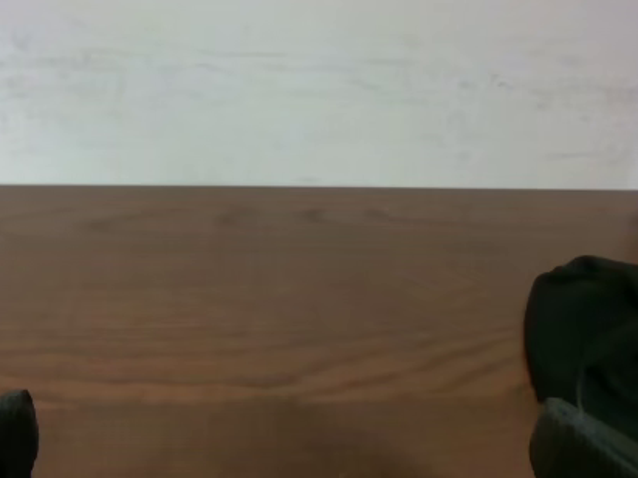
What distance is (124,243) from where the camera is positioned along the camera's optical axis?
479mm

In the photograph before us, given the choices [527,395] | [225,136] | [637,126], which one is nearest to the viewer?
[527,395]

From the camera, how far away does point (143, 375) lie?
33.1 centimetres

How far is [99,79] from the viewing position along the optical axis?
0.535 m

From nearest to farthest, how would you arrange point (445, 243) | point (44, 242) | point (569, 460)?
point (569, 460)
point (44, 242)
point (445, 243)

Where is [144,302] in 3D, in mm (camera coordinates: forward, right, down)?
(400, -142, 52)

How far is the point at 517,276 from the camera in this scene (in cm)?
48.8

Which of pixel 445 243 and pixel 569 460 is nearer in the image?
pixel 569 460

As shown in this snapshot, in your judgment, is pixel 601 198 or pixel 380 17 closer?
pixel 380 17

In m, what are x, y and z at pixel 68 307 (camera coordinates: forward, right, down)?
(0.385, -0.199, 0.054)

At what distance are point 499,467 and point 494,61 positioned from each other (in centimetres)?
45.4

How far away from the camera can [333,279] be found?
0.455 m

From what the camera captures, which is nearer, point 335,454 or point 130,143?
point 335,454

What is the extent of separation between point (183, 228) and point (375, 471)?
321mm

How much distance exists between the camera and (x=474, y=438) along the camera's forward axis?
312 mm

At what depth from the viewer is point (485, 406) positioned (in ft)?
1.104

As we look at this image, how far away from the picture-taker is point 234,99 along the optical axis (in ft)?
1.858

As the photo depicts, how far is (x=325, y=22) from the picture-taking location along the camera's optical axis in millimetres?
541

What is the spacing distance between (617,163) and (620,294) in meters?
0.342

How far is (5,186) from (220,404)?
1.422 ft

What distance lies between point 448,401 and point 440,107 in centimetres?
37.8

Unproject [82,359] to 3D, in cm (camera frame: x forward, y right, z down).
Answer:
(33.7, -16.5, 8.4)

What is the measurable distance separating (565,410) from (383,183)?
1.850 ft
